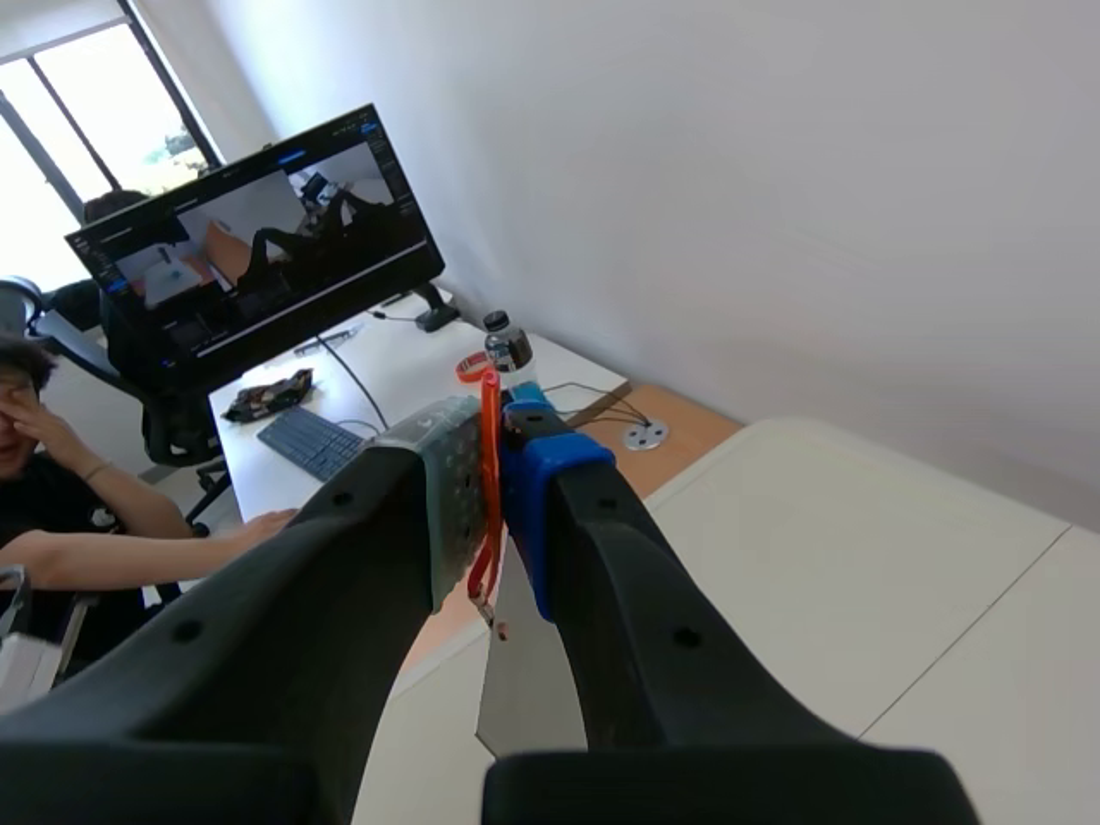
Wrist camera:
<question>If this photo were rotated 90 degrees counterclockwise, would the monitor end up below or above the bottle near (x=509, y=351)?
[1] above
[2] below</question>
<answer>2</answer>
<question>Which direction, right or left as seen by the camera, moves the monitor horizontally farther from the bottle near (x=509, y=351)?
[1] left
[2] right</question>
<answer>1</answer>
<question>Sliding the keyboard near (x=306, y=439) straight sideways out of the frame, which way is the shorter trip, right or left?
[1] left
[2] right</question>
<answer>1</answer>
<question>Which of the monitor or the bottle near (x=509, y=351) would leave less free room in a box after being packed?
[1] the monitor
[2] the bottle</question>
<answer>1</answer>
